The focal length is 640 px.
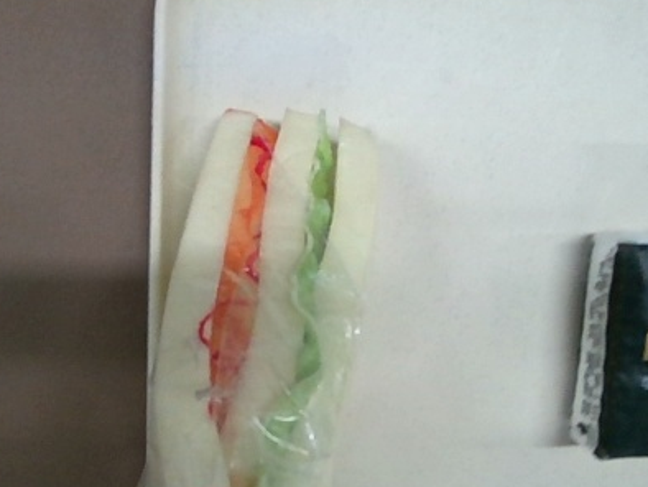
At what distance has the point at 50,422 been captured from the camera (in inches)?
8.32

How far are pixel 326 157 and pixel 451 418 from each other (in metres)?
0.111

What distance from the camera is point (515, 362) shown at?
0.226m

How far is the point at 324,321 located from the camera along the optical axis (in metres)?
0.137

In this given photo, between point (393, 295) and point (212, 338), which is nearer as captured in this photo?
point (212, 338)

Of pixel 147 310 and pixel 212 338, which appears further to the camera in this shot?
pixel 147 310

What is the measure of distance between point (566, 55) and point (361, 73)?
0.227 feet

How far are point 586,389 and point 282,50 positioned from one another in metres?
0.155

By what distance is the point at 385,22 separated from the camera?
21.5cm

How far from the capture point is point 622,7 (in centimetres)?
22.3

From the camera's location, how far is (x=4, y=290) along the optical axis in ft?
0.683

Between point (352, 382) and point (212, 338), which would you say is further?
point (352, 382)

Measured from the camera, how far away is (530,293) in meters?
0.225

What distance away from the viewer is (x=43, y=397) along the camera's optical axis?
0.211 m

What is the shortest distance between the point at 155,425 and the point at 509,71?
0.527 feet

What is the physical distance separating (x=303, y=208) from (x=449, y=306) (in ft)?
0.299

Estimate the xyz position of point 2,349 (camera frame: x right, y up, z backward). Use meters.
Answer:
(-0.107, -0.035, -0.209)

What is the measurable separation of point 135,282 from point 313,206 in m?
0.089

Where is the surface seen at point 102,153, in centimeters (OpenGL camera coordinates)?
(-7.1, 2.9, -20.8)

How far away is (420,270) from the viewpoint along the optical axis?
21.8 cm

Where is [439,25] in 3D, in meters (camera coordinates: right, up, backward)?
(0.038, 0.071, -0.216)
